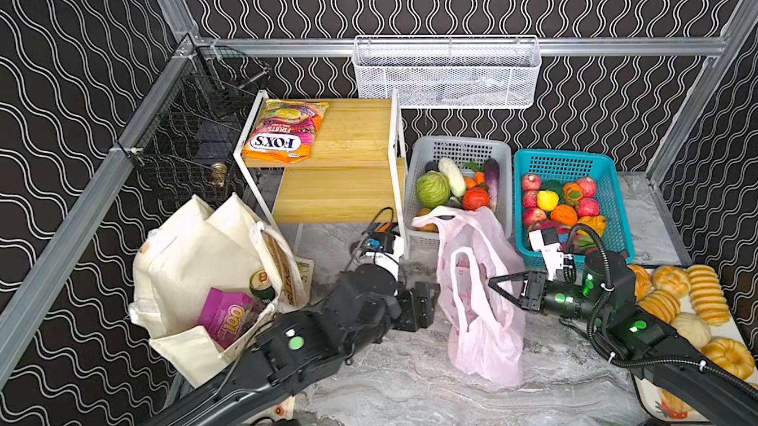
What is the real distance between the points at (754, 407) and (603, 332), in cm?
18.4
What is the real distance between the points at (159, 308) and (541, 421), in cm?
71.4
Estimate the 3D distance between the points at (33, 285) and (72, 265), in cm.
4.8
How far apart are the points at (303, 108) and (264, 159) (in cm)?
13.2
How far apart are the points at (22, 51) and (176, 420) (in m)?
0.522
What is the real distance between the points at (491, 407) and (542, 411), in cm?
9.9
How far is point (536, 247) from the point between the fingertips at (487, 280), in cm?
10.2
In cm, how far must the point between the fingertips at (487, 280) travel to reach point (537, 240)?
11.0
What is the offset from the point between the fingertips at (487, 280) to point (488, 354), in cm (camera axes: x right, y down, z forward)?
-0.4, 11.8, -3.7
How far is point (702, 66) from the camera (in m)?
1.003
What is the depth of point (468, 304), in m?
0.626
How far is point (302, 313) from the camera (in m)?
0.528
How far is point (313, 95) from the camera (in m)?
1.079
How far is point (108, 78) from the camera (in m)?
0.717
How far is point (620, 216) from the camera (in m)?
1.005
